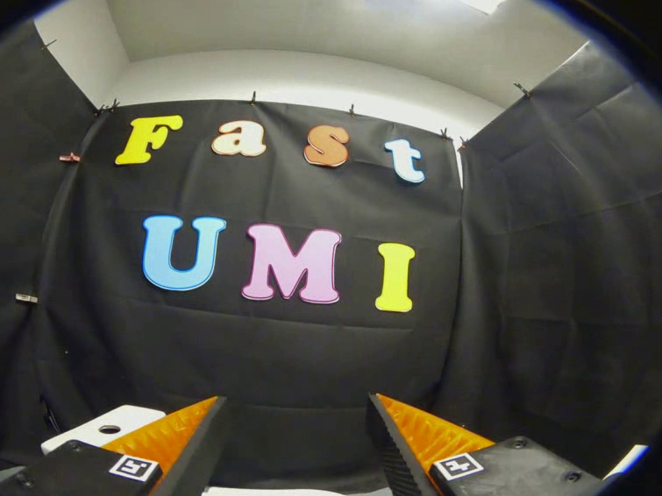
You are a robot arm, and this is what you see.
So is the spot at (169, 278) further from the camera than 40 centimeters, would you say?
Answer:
yes
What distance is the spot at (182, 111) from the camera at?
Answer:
About 111.0 centimeters.
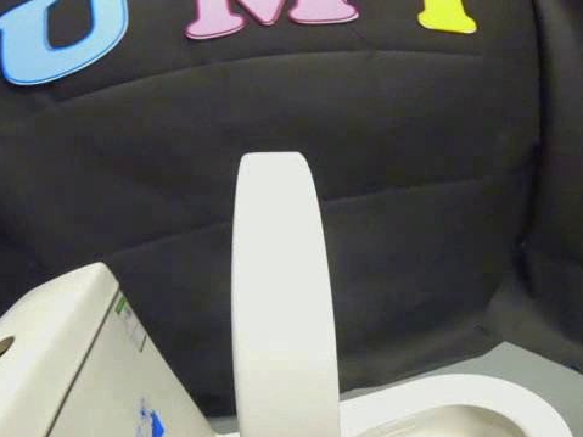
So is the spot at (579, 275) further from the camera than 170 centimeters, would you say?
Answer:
no
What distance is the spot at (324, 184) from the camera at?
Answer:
About 83.6 centimeters.
